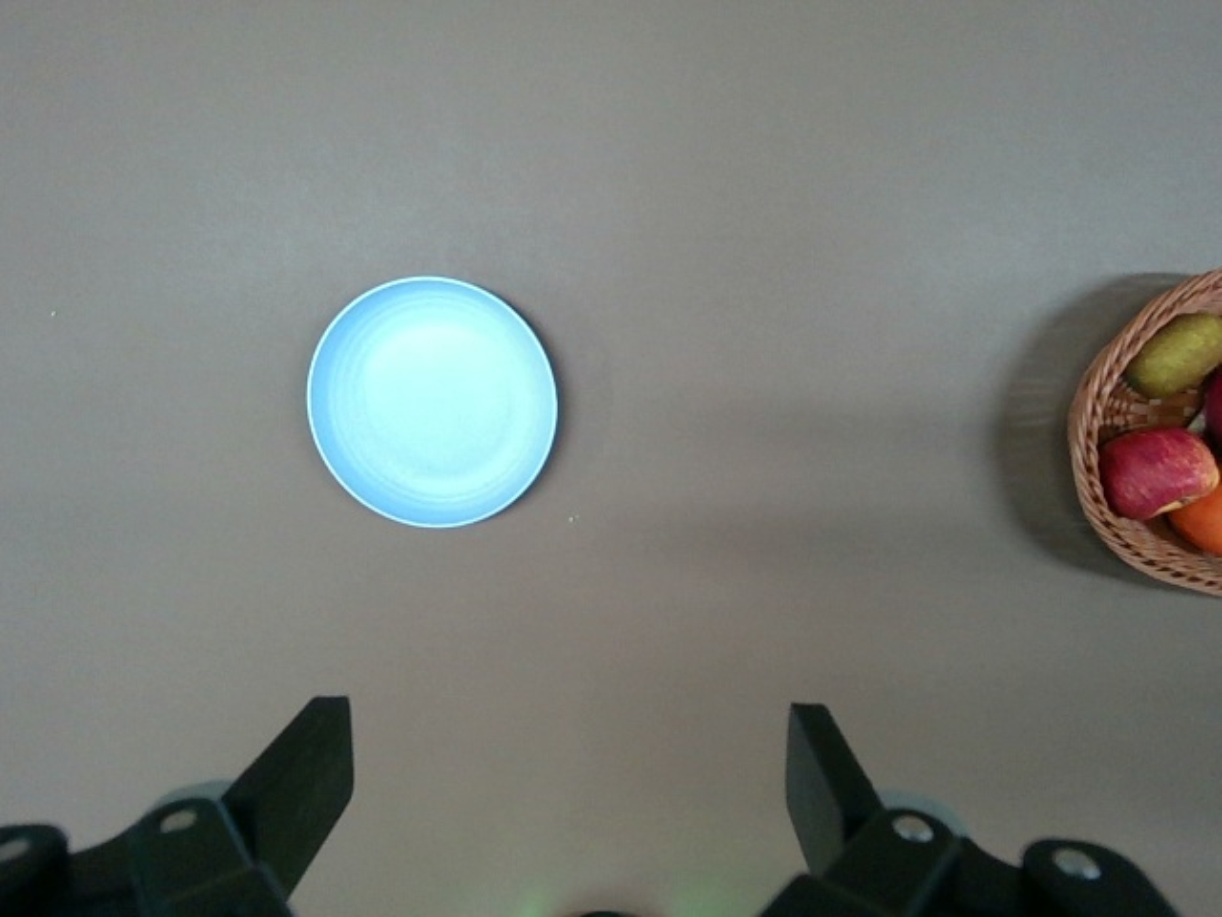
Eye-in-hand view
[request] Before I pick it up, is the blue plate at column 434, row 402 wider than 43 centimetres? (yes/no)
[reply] no
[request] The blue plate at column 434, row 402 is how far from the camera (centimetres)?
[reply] 59.9 centimetres or so.
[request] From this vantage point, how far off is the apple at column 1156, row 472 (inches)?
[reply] Estimated at 20.8 inches.
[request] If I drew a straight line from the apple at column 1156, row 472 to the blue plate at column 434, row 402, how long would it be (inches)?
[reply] Approximately 21.4 inches.
